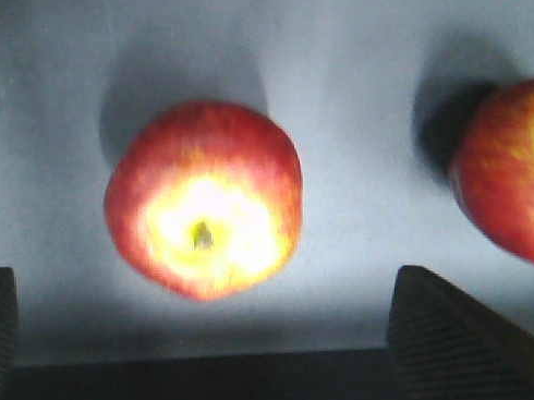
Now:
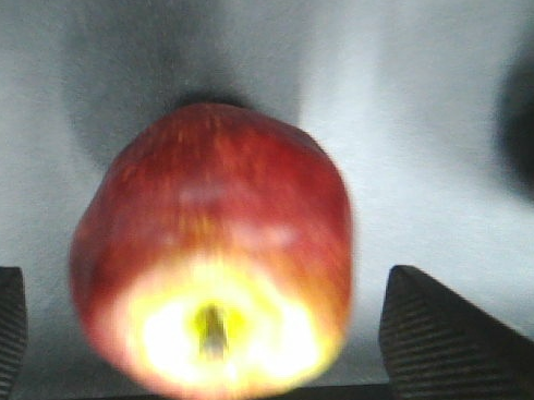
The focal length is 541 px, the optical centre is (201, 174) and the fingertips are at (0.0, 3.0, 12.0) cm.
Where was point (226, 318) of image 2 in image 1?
[212, 231]
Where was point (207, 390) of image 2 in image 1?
[201, 282]
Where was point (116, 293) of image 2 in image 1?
[139, 207]
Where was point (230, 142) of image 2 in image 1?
[214, 110]
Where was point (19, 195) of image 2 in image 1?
[62, 186]
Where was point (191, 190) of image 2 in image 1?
[188, 136]
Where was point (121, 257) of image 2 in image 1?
[143, 182]
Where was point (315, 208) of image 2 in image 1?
[269, 149]
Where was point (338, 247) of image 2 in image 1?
[286, 177]
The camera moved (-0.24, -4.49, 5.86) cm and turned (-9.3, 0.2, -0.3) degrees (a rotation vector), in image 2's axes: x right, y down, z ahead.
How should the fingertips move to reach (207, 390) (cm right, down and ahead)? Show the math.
In image 1: (201, 282)
Lens distortion: small
Corrected for the turn = (201, 282) rotated by (9.3, -0.2, 0.3) degrees = (199, 193)
Parallax in y = 193 − 390 = -197 px
Pixels from centre = 193 − 174 = 19 px
Depth = (focal length × move down − pixels from centre × move ahead) ÷ parallax = (541 × (-4.49) − 19 × 5.86) ÷ (-197) = (-2429.09 − 111.34) ÷ (-197) = -2540.43 ÷ (-197) = 12.9 cm
Right of the camera = (x − centre x) × depth ÷ focal length = (207 − 201) × 12.9 ÷ 541 = 0.1 cm
Down from the camera = (y − centre y) × depth ÷ focal length = (390 − 174) × 12.9 ÷ 541 = 5.2 cm
Offset = (right, down, depth) − fingertips = (0.1, 5.2, 12.9) − (0.0, 3.0, 12.0) = (0.1, 2.2, 0.9) cm
Would the fingertips close on that exact spot? no
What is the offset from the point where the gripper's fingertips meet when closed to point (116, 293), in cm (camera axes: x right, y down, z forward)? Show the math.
In image 1: (139, 207)
Lens distortion: small
Corrected for the turn = (139, 207) rotated by (9.3, -0.2, 0.3) degrees = (137, 119)
Parallax in y = 119 − 293 = -174 px
Pixels from centre = 119 − 174 = -55 px
Depth = (focal length × move down − pixels from centre × move ahead) ÷ parallax = (541 × (-4.49) − (-55) × 5.86) ÷ (-174) = (-2429.09 − (-322.3)) ÷ (-174) = -2106.79 ÷ (-174) = 12.1 cm
Right of the camera = (x − centre x) × depth ÷ focal length = (116 − 201) × 12.1 ÷ 541 = -1.9 cm
Down from the camera = (y − centre y) × depth ÷ focal length = (293 − 174) × 12.1 ÷ 541 = 2.7 cm
Offset = (right, down, depth) − fingertips = (-1.9, 2.7, 12.1) − (0.0, 3.0, 12.0) = (-1.9, -0.3, 0.1) cm
Would the fingertips close on that exact spot? yes
